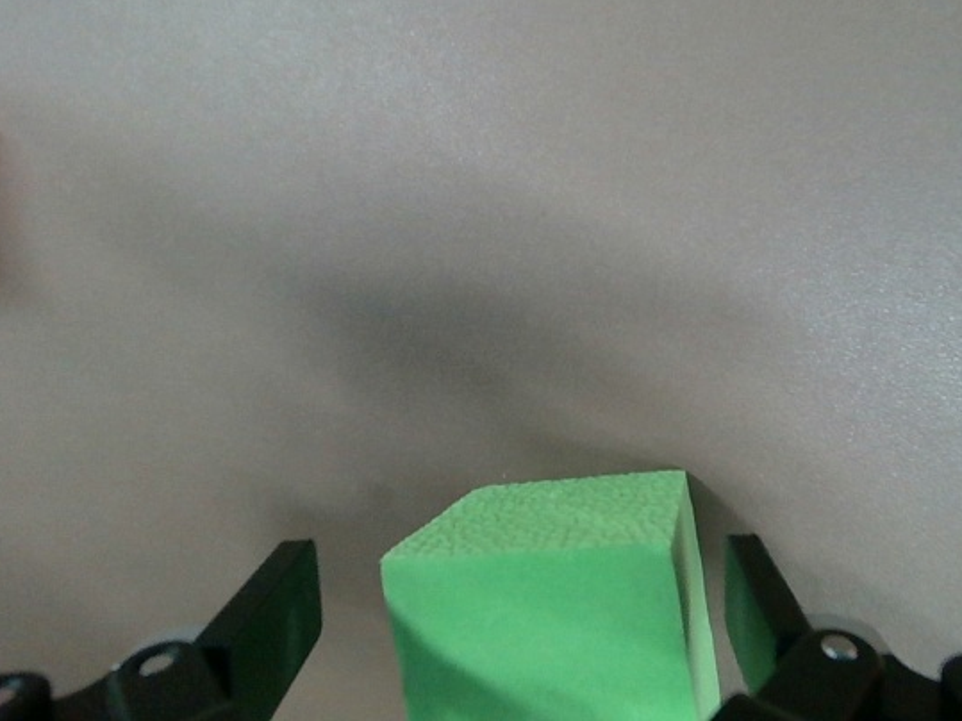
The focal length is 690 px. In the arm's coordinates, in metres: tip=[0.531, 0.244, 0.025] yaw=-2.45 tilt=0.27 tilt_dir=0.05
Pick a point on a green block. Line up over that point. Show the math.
Green block: pixel (548, 600)
Spot straight below the gripper: (524, 546)
Gap right in the image ≈ 0.013 m
Gap up in the image ≈ 0.001 m
Image right, in the arm's axes = (cos(yaw), sin(yaw)) = (cos(-2.45), sin(-2.45)) = (-0.770, -0.638)
Image up, in the arm's axes = (-sin(yaw), cos(yaw)) = (0.638, -0.770)
Move = gap right * image right + gap up * image up = 0.013 * (-0.770, -0.638) + 0.001 * (0.638, -0.770) = (-0.009, -0.009) m
Goal = tip + move = (0.531, 0.244) + (-0.009, -0.009) = (0.522, 0.235) m
Distance to move = sqrt((-0.009)^2 + (-0.009)^2) = 0.013 m
Lined up to begin with (within 0.02 m)? 0.013 < 0.02, so yes
